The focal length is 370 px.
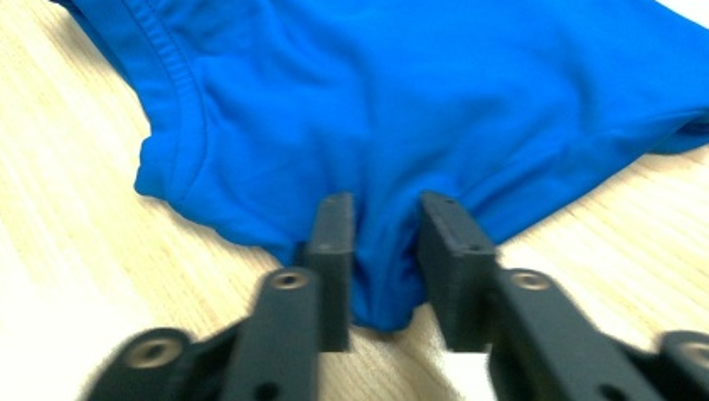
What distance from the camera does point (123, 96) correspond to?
0.463 ft

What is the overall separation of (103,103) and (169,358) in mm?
128

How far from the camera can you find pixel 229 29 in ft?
0.474

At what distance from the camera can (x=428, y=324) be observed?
3.57 inches

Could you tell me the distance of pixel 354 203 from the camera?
10.2 cm

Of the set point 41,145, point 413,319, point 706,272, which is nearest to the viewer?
point 413,319

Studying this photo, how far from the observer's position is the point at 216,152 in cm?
11.3

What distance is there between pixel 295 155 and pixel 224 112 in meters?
0.036

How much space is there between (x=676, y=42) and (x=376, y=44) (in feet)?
0.366

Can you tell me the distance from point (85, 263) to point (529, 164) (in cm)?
14.0

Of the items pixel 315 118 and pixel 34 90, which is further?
pixel 34 90

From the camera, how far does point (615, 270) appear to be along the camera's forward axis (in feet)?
0.367

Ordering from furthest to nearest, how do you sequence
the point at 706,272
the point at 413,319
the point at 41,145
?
the point at 41,145 > the point at 706,272 > the point at 413,319

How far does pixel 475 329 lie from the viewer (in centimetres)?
7.4

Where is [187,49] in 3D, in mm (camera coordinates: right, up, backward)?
(-65, 59, -141)

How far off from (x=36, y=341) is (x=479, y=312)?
12.0 centimetres

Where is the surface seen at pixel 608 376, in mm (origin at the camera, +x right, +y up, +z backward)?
(33, -23, -48)

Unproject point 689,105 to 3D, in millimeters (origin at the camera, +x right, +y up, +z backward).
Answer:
(105, 30, -115)

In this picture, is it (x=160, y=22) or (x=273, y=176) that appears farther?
(x=160, y=22)

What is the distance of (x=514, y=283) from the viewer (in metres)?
0.068

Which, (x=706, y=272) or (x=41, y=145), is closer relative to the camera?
(x=706, y=272)

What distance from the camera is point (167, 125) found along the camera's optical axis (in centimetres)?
11.9
